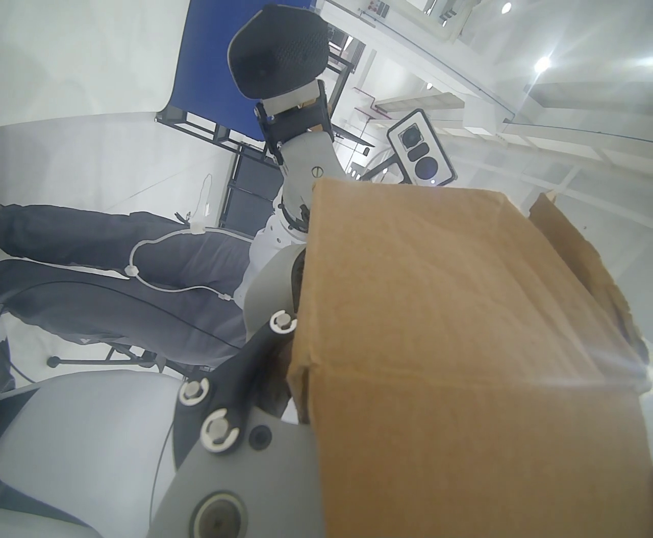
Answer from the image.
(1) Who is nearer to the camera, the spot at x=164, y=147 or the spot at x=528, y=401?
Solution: spot at x=528, y=401
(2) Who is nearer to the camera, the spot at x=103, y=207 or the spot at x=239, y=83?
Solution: spot at x=239, y=83
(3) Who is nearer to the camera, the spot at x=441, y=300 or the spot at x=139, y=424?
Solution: spot at x=441, y=300
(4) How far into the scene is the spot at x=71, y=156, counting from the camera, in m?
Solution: 1.046
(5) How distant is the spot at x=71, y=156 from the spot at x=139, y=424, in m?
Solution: 1.393
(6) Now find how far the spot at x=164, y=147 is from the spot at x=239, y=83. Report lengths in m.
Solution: 2.256
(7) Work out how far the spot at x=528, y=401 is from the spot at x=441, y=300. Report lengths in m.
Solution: 0.030
